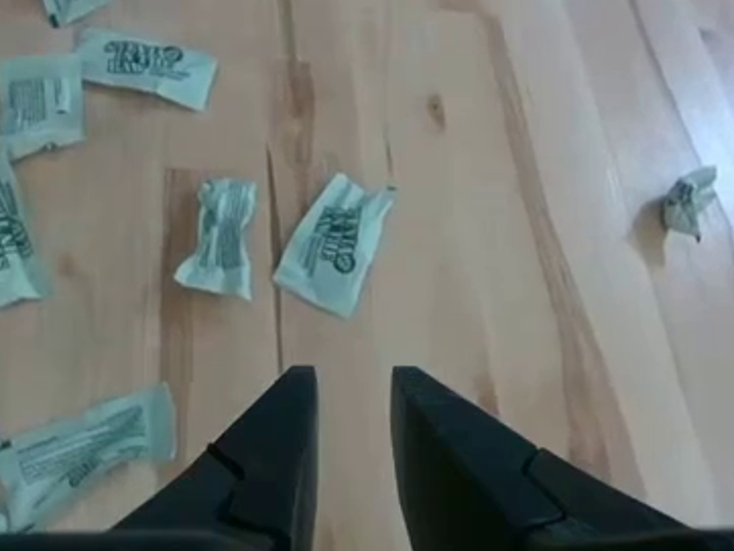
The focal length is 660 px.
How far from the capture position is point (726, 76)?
0.399 meters

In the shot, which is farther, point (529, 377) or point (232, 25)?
point (232, 25)

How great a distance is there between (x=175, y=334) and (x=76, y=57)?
13.0 centimetres

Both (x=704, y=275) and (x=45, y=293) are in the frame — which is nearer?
(x=45, y=293)

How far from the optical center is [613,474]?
0.876 feet

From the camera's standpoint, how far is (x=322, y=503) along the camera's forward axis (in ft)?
0.751

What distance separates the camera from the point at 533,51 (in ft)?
1.187

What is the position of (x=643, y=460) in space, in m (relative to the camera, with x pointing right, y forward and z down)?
(0.110, 0.274, 0.074)

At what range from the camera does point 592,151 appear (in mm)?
341

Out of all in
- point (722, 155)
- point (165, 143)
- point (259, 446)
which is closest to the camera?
point (259, 446)

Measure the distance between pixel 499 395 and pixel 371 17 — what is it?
199mm

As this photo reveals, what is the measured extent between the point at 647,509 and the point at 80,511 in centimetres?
19.1

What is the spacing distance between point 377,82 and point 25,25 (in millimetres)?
161

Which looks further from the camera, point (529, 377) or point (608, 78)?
point (608, 78)

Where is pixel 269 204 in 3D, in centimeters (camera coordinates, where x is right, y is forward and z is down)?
(-4.1, 27.5, -3.0)

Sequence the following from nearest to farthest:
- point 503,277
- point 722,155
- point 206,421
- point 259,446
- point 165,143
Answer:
point 259,446 < point 206,421 < point 165,143 < point 503,277 < point 722,155

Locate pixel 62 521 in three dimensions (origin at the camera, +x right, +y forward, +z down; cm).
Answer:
(-9.8, 20.1, 7.9)

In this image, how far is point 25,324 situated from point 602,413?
227mm

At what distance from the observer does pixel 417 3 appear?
13.91 inches

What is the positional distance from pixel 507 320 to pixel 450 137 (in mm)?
93

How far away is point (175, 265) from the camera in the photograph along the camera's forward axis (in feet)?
0.822

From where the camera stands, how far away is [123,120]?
10.67 inches

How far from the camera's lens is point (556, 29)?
0.375 m
